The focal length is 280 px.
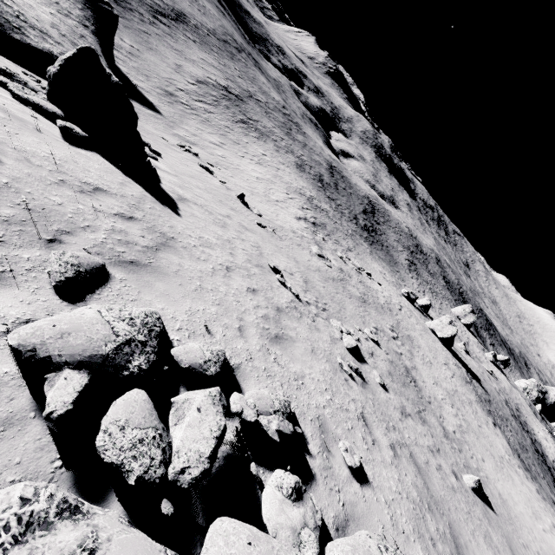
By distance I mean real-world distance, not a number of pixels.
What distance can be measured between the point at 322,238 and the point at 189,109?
2412 centimetres

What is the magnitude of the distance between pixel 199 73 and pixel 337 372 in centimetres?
5467

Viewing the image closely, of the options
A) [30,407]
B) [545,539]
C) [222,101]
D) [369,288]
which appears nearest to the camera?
[30,407]

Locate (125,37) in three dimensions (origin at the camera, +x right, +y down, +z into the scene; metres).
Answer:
(-20.07, -31.62, 36.59)

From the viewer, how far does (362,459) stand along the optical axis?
584cm

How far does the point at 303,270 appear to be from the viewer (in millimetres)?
16109

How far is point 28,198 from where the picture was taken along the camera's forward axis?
5.30 meters

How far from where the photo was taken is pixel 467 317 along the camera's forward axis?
242 feet

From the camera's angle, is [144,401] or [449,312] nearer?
[144,401]

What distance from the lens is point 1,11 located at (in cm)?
1540

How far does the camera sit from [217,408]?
3.82 metres

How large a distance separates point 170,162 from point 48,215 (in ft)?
40.8

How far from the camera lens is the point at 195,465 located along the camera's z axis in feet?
9.99

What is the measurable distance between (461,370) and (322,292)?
21.2m

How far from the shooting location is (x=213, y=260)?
8.85 m

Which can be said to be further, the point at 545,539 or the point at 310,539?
the point at 545,539

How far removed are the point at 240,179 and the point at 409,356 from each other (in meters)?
21.0

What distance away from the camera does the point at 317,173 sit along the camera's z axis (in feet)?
193

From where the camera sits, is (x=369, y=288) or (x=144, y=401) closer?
(x=144, y=401)

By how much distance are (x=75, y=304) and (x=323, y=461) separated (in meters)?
5.00

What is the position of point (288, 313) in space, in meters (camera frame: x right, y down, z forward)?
(0.38, 1.26, 9.72)

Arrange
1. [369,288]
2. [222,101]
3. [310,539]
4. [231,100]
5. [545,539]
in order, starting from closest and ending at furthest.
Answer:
[310,539] → [545,539] → [369,288] → [222,101] → [231,100]

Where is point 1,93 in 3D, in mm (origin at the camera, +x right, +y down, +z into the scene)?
(-8600, -5738, 8641)
